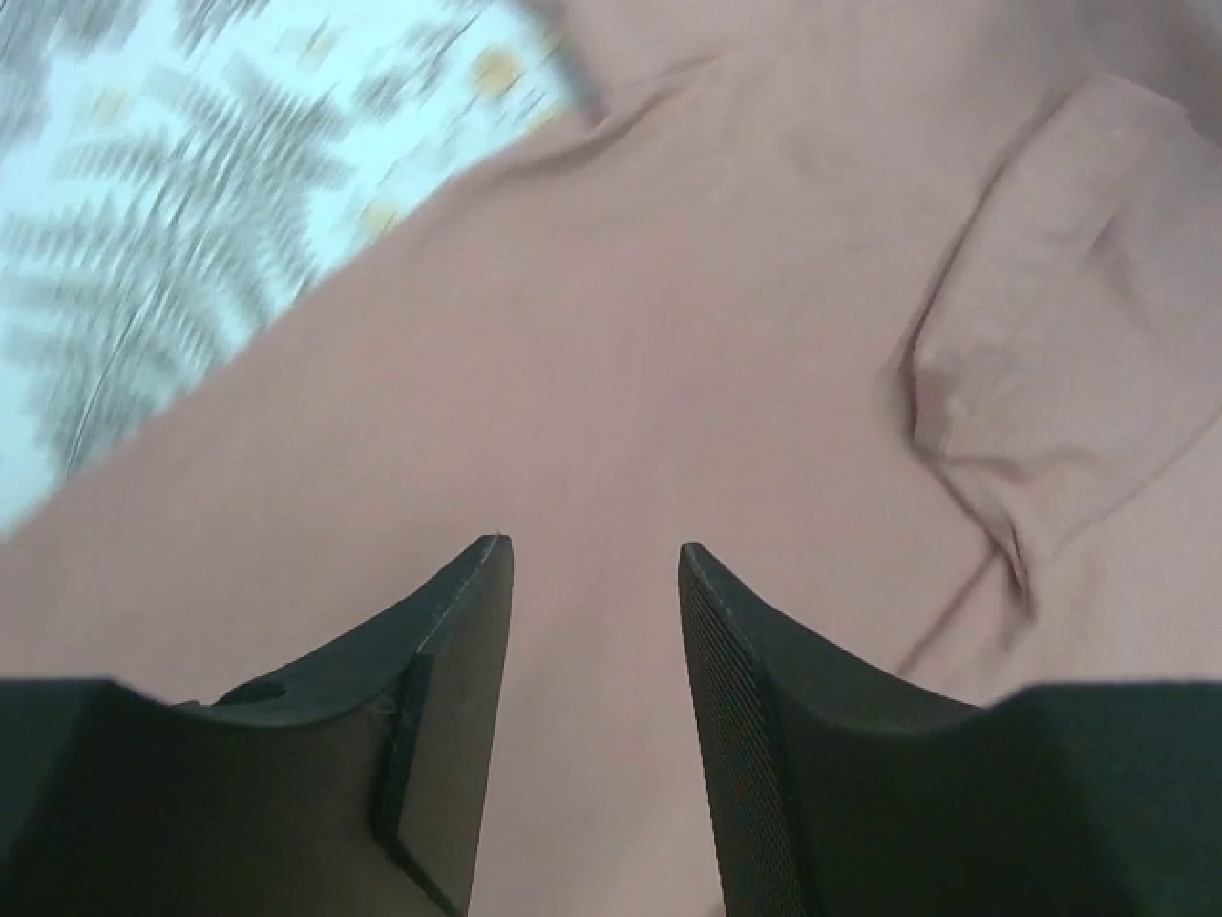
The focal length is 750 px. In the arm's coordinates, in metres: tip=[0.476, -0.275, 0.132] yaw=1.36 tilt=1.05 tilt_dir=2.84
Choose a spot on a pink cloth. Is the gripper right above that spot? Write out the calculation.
Pink cloth: at (652, 335)
Spot straight below the gripper: (539, 570)
Error right in the image ~ 0.040 m
Error up in the image ~ 0.087 m
Image right, in the arm's axes = (cos(yaw), sin(yaw)) = (cos(1.36), sin(1.36)) = (0.209, 0.978)
Image up, in the arm's axes = (-sin(yaw), cos(yaw)) = (-0.978, 0.209)
Move = error right * image right + error up * image up = 0.040 * (0.209, 0.978) + 0.087 * (-0.978, 0.209) = (-0.077, 0.057) m
New position = tip + move = (0.476, -0.275) + (-0.077, 0.057) = (0.399, -0.218) m
Distance to move = sqrt((-0.077)**2 + 0.057**2) = 0.096 m
Lined up (within 0.02 m)? 0.096 >= 0.02, so no
